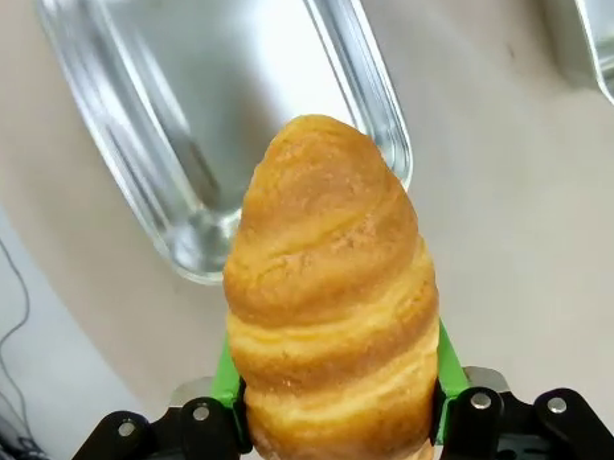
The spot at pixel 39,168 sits 0.254 m from the camera.
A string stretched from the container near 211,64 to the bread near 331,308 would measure 0.182 m.
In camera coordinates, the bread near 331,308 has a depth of 0.101 m.
